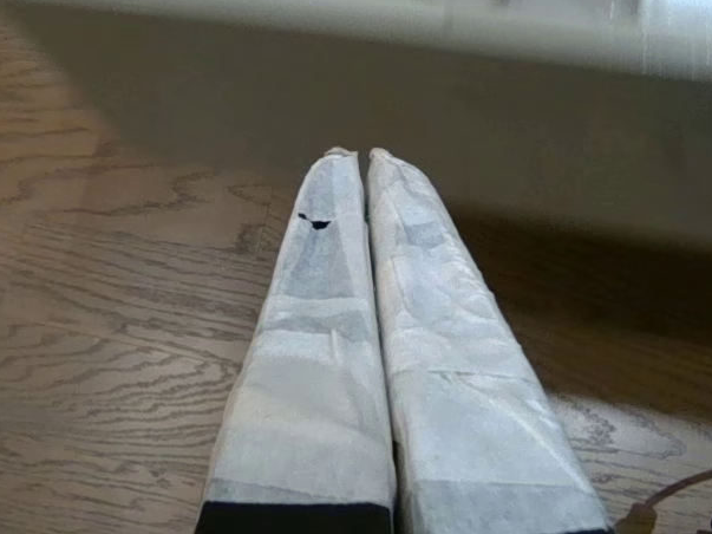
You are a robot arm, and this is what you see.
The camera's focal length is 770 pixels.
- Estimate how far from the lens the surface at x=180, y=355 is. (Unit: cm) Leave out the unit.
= 86.4
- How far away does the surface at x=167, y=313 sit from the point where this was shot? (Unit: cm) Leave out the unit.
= 87.4
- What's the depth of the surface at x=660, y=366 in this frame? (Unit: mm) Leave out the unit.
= 850
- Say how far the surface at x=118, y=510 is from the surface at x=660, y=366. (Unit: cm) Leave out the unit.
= 60.0
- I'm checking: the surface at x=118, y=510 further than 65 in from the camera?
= No.
